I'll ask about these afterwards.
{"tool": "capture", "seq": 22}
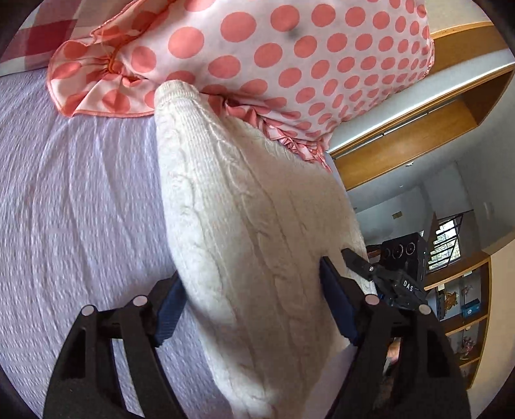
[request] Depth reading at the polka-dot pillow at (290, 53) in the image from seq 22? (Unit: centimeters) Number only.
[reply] 14.2
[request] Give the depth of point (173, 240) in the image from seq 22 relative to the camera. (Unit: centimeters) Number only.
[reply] 9.2
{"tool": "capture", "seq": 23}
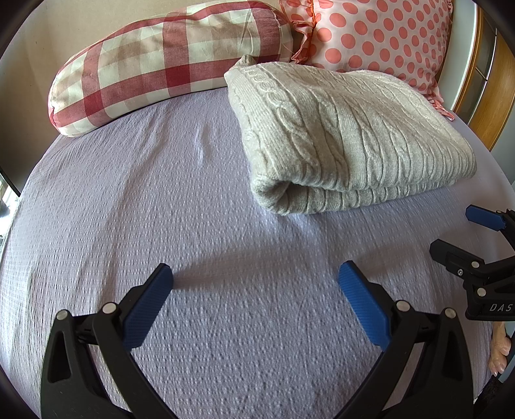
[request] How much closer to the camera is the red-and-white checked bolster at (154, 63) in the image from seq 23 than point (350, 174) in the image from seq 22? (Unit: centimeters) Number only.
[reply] 132.5
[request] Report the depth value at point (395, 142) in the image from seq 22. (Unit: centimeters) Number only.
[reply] 126.3
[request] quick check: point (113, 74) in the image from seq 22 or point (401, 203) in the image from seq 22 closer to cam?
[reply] point (113, 74) in the image from seq 22
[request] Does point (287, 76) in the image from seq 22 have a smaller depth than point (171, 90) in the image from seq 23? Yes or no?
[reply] Yes
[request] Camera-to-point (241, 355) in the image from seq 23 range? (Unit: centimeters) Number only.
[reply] 8.1
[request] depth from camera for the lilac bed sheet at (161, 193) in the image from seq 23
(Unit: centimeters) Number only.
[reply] 13.9
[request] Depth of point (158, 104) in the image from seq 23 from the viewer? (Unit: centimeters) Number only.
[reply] 22.8
